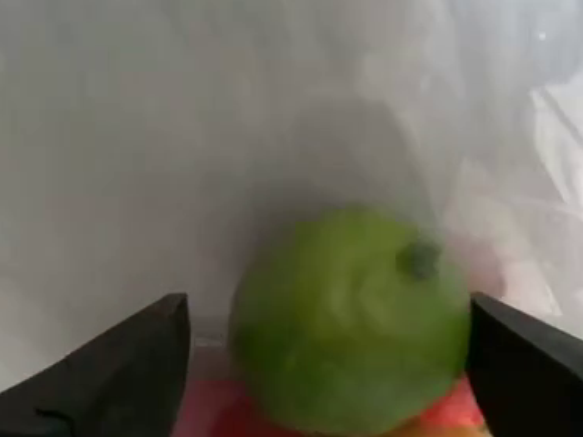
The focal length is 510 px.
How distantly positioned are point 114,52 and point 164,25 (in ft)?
0.035

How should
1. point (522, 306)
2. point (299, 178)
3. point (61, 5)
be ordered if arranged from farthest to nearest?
point (522, 306), point (299, 178), point (61, 5)

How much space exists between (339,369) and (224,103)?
0.053 m

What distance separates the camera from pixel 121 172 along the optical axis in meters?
0.106

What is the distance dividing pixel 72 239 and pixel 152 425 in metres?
0.054

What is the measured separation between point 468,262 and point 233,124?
0.063m

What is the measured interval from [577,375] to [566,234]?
5.1cm

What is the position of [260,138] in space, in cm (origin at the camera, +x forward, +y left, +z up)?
(10.0, 0.6, 1.6)

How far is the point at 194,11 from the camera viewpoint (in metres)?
0.085

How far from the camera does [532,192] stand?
10.7cm

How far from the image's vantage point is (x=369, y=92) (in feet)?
0.308

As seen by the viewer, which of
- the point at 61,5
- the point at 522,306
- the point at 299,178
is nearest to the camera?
the point at 61,5

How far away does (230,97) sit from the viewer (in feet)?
0.311

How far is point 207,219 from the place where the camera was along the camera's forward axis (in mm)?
113

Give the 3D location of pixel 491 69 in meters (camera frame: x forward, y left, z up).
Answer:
(0.091, -0.035, 0.026)

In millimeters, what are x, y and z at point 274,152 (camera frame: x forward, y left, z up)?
(102, 4, 13)

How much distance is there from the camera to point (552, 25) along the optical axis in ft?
0.281

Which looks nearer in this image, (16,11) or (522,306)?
(16,11)

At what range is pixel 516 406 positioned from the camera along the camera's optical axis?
0.085m

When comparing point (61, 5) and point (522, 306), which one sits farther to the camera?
point (522, 306)

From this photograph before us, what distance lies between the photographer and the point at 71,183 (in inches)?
4.26

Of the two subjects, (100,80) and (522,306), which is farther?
(522,306)
